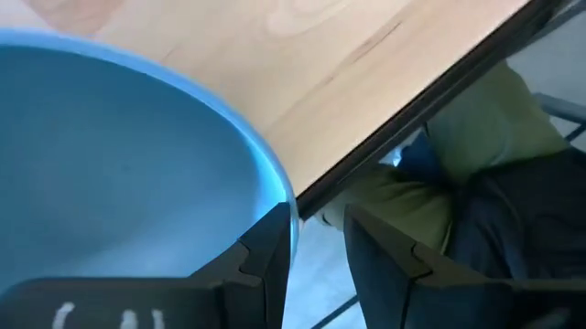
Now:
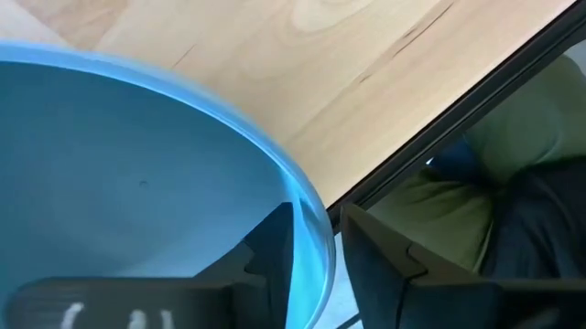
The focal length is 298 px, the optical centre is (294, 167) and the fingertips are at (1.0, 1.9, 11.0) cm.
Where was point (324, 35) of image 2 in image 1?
[296, 39]
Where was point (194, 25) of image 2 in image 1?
[181, 23]
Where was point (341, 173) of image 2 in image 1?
[310, 161]
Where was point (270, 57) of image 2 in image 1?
[249, 55]
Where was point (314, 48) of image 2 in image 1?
[287, 50]
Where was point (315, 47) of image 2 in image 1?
[288, 50]
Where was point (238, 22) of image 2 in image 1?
[221, 23]
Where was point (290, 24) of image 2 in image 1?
[267, 28]
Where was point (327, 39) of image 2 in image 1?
[298, 43]
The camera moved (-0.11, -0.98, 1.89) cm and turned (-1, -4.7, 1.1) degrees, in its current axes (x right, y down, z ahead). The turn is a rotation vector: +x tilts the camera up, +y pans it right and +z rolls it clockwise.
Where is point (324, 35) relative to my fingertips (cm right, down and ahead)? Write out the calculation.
In image 1: (296, 39)
Lens distortion: small
Corrected for the turn = (296, 39) rotated by (1, 4.7, -1.1) degrees = (318, 32)
Shift in x = 318 - 324 = -6 px, too small to triangulate
Estimated depth ≈ 13.4 cm
Right of the camera = (x - centre x) * depth / focal length = (324 - 294) * 13.4 / 298 = 1.3 cm
Down from the camera = (y - centre y) * depth / focal length = (35 - 167) * 13.4 / 298 = -5.9 cm
Offset = (right, down, depth) - fingertips = (1.3, -5.9, 13.4) - (1.0, 1.9, 11.0) = (0.3, -7.8, 2.4) cm
Between the fingers? no
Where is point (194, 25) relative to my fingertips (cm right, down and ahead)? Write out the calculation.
In image 1: (181, 23)
Lens distortion: small, but there's too little parallax to triangulate reliably
Estimated depth ≈ 12.2 cm
Right of the camera = (x - centre x) * depth / focal length = (194 - 294) * 12.2 / 298 = -4.1 cm
Down from the camera = (y - centre y) * depth / focal length = (25 - 167) * 12.2 / 298 = -5.8 cm
Offset = (right, down, depth) - fingertips = (-4.1, -5.8, 12.2) - (1.0, 1.9, 11.0) = (-5.1, -7.7, 1.2) cm
Between the fingers? no
